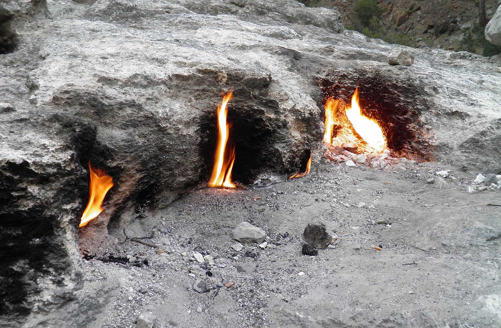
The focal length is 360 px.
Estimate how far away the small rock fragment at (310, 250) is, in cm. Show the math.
Endpoints: (301, 250), (318, 250)
Actual size: about 15.4 cm
Apparent size = 318 - 301 = 17 px
Distance = focal length * actual size / apparent size = 360 * 15.4 / 17 = 326.1 cm
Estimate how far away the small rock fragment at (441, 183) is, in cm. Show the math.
Endpoints: (434, 183), (448, 183)
Actual size: about 16.6 cm
Apparent size = 448 - 434 = 14 px
Distance = focal length * actual size / apparent size = 360 * 16.6 / 14 = 426.9 cm
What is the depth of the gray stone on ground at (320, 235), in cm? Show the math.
Endpoints: (308, 223), (331, 244)
Actual size: about 29.7 cm
Apparent size = sqrt((331 - 308)^2 + (244 - 223)^2) = 31 px
Distance = focal length * actual size / apparent size = 360 * 29.7 / 31 = 344.9 cm
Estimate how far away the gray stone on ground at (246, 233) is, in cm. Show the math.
Endpoints: (234, 228), (263, 240)
Actual size: about 31.5 cm
Apparent size = sqrt((263 - 234)^2 + (240 - 228)^2) = 31 px
Distance = focal length * actual size / apparent size = 360 * 31.5 / 31 = 365.8 cm
